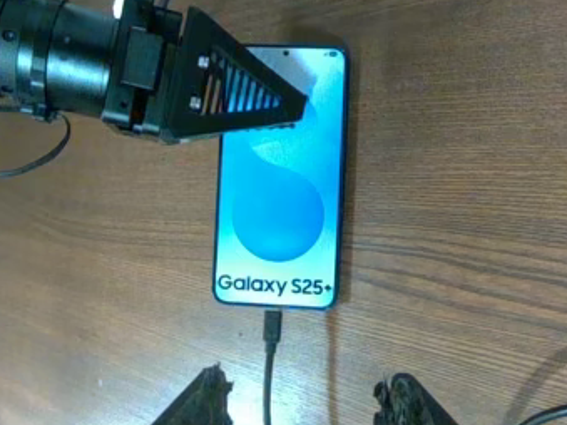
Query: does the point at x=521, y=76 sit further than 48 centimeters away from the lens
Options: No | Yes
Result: No
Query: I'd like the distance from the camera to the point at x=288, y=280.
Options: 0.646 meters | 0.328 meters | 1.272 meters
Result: 0.328 meters
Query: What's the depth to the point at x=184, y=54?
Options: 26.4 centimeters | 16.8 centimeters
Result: 26.4 centimeters
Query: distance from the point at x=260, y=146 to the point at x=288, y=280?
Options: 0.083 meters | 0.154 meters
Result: 0.083 meters
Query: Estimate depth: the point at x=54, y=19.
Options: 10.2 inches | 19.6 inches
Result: 10.2 inches
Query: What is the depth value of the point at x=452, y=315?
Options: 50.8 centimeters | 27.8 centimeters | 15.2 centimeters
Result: 27.8 centimeters
